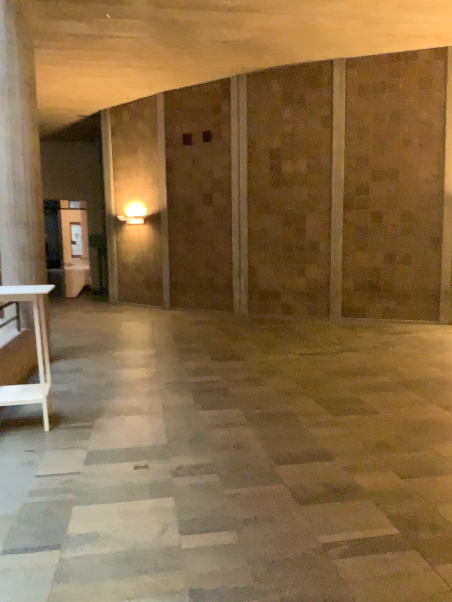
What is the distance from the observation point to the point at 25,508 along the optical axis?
9.73 ft

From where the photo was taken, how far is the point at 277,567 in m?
2.40

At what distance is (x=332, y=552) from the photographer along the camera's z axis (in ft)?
8.23

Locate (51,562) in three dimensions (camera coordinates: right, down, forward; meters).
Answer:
(-0.85, 1.31, 2.46)

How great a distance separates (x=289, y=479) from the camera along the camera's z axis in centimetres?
327

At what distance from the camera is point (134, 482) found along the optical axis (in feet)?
10.7

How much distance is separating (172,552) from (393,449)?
6.31 feet

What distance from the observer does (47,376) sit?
4.41 m

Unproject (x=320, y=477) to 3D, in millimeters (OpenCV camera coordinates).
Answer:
(622, 1198, 3289)

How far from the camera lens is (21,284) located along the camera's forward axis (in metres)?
4.33

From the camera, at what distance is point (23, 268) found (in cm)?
434

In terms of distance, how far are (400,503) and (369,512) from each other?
0.23m

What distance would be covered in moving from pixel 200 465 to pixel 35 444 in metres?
1.33

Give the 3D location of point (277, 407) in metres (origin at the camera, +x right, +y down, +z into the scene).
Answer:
(0.49, 1.04, 4.66)

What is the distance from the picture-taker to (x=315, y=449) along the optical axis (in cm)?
373

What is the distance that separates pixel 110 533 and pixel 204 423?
1.64m
